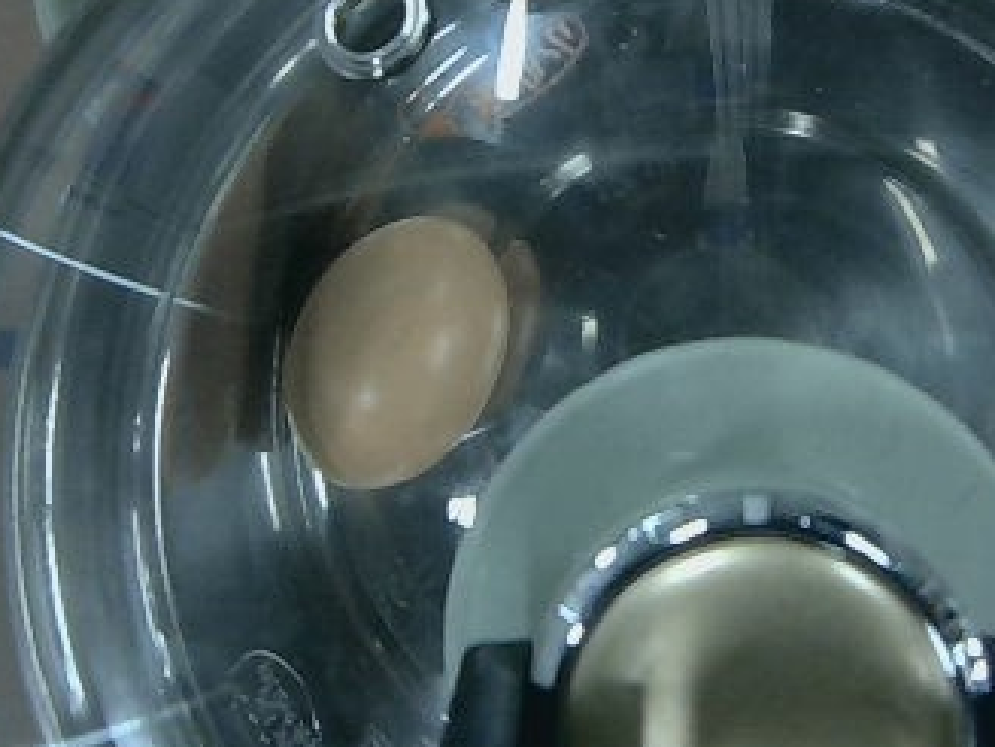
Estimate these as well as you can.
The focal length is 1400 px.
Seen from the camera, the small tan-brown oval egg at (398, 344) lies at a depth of 26.8 cm.
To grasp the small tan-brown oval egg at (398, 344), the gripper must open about 5.2 cm.
